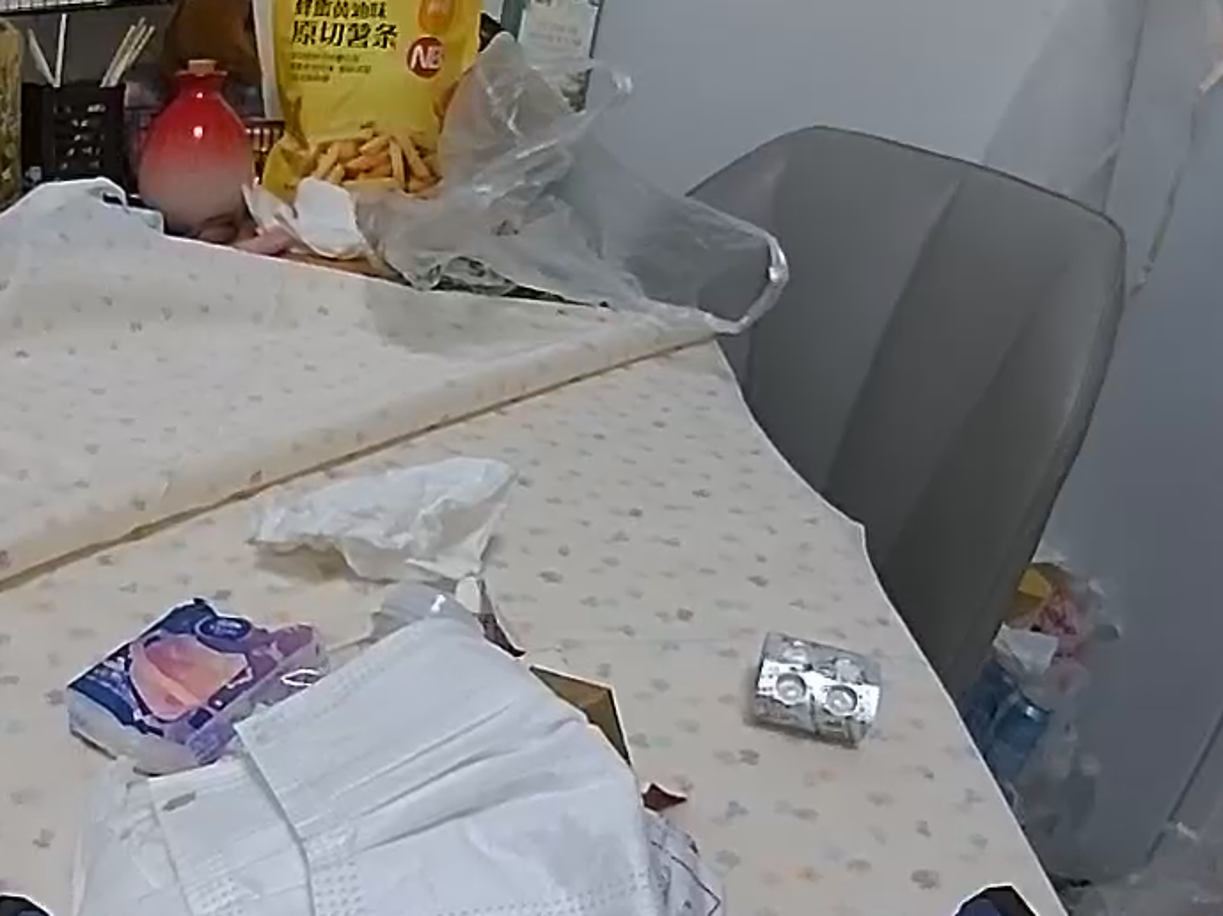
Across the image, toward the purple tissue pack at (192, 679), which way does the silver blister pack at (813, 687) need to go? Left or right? left
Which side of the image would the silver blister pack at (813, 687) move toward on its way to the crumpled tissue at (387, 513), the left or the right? left
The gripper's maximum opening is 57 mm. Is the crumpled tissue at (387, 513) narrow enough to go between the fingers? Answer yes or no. Yes
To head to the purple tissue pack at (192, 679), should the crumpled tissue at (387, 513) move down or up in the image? down
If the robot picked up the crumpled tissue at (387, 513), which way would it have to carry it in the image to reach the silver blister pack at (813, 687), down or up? down
